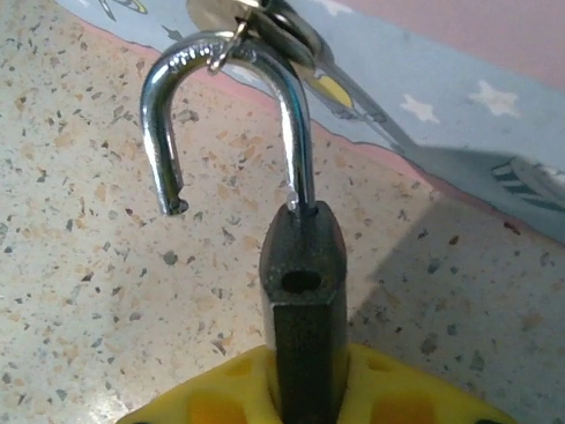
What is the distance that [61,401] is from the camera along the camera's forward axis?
0.111 m

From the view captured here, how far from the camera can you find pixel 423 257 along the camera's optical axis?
0.317 ft

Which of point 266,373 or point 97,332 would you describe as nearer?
point 266,373

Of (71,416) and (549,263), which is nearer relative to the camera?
(549,263)

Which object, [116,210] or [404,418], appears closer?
[404,418]

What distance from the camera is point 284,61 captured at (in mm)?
68

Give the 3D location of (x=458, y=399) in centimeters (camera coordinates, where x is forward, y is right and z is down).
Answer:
(6.9, 2.7, 2.9)

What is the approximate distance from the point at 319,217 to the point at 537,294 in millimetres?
50

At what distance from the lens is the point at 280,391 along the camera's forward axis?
2.76 inches

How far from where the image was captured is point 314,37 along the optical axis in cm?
6.1

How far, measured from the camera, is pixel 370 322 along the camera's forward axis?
0.097 metres

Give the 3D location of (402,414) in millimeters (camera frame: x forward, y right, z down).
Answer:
(72, 19, 33)

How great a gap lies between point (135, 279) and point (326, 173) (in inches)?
2.10

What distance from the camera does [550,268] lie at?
9.0 cm

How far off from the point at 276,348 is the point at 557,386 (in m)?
0.060

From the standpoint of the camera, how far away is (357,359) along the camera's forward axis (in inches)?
3.26

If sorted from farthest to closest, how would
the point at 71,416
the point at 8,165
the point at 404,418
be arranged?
the point at 8,165 > the point at 71,416 > the point at 404,418

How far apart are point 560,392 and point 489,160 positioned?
51mm

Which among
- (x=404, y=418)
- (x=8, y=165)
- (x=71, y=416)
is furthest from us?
(x=8, y=165)

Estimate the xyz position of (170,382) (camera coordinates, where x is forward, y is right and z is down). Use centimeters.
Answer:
(10.5, -2.6, 3.9)

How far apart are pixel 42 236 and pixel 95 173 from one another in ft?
0.071

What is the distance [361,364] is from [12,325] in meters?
0.092

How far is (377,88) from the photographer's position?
0.215ft
